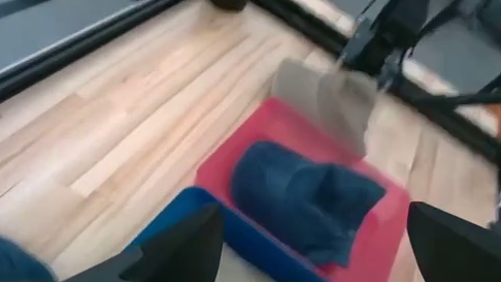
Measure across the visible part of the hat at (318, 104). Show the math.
Physical size ≈ 16.9 cm
Endpoints: (275, 96), (369, 115)
Size in pixels = √((369 - 275)² + (115 - 96)²) = 96 px
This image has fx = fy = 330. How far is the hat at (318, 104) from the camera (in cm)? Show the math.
Distance = focal length × physical size / size in pixels = 330 × 16.9 / 96 = 58.1 cm
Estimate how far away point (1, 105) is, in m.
0.39
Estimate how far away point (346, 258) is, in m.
0.39
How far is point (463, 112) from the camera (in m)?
0.77
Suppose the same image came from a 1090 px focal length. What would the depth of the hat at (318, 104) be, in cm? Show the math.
Distance = focal length × physical size / size in pixels = 1090 × 16.9 / 96 = 191.9 cm
